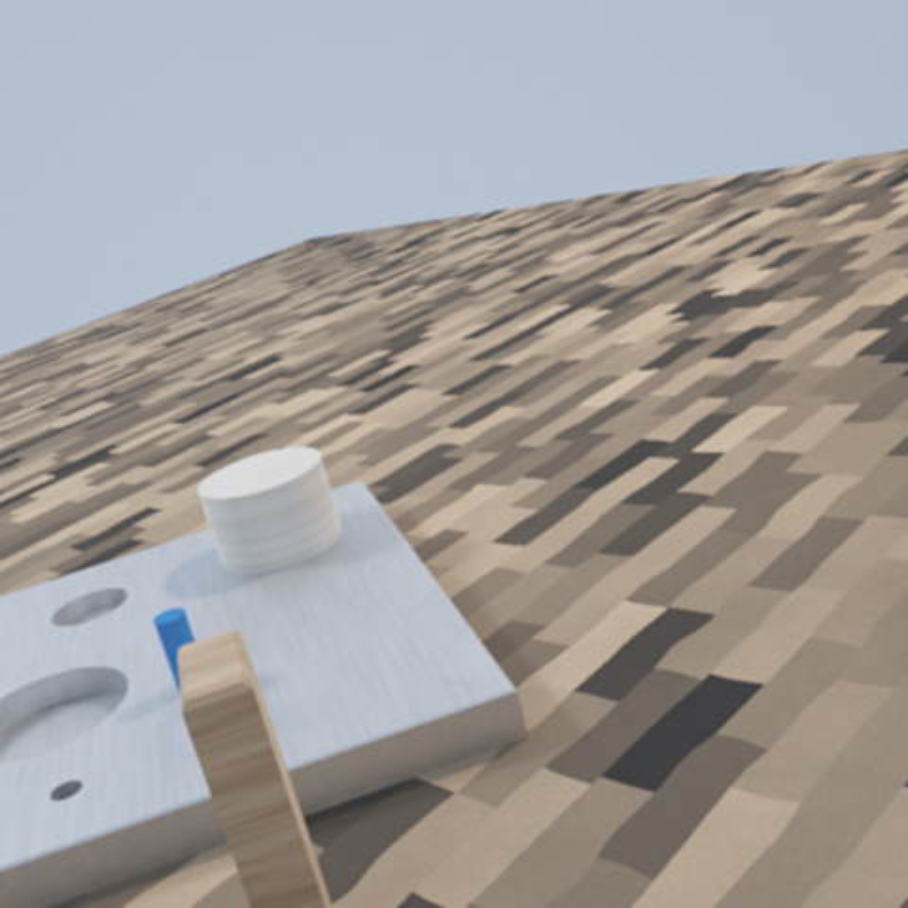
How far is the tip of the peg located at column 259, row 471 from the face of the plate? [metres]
0.02

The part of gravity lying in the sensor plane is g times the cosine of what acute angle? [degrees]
18

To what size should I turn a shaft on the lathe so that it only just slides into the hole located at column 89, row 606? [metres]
0.02

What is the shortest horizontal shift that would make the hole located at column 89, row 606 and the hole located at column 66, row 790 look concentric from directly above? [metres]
0.08

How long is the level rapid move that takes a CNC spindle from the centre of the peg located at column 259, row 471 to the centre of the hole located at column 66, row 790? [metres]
0.10

